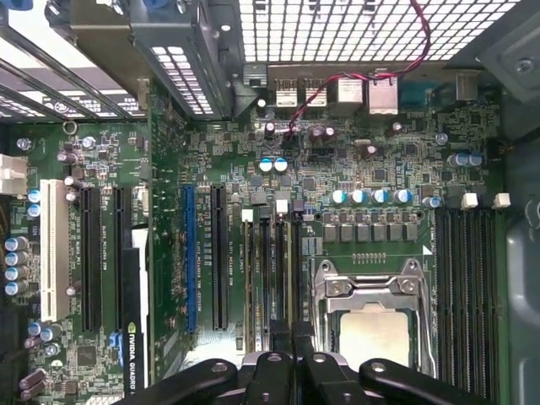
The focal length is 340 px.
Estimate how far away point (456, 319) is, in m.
0.21
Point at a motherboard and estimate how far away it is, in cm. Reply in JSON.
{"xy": [179, 235], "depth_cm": 18.4}
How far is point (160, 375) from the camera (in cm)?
15.0
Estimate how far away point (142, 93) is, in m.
0.15
